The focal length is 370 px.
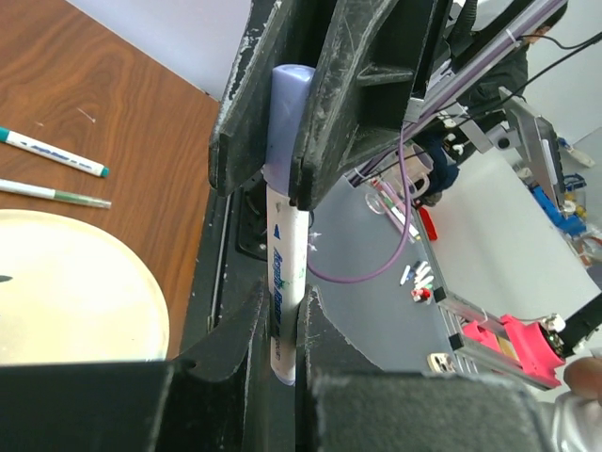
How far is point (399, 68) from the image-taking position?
0.129 m

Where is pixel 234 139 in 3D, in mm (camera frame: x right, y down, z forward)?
(-16, -20, 81)

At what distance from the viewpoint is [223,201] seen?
0.535 m

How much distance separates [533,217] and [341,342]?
2.734m

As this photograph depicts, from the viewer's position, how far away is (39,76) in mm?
437

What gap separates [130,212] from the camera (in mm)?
413

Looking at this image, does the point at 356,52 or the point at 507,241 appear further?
the point at 507,241

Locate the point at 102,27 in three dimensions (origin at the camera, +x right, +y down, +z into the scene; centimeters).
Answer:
(-32.7, -32.2, 58.0)

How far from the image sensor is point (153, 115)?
0.540m

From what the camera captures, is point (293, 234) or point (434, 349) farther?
point (434, 349)

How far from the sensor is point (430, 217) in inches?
119.83

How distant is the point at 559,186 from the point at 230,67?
63.3 cm

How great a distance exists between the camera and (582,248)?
2263 mm

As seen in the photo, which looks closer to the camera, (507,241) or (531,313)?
(531,313)

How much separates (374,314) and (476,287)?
83.79 inches

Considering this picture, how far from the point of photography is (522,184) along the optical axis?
2.558 m

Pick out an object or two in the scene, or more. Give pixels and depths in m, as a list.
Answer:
- brown table (104,76): 0.515 m
- white pen (285,254): 0.115 m
- purple cap (285,121): 0.091 m
- thin grey pen (57,193): 0.358 m

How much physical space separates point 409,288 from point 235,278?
42.8cm
